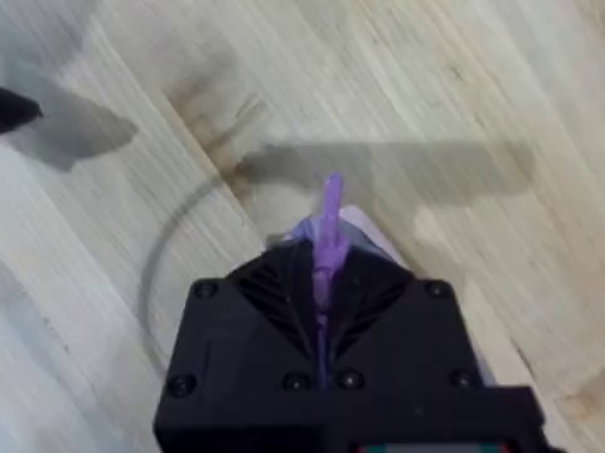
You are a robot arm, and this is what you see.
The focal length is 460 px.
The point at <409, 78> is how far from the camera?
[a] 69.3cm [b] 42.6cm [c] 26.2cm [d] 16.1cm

[c]

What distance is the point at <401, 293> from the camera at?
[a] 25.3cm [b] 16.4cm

[b]

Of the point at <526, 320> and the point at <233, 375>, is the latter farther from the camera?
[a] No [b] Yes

[a]

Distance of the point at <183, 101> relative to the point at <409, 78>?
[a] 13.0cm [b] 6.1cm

[a]

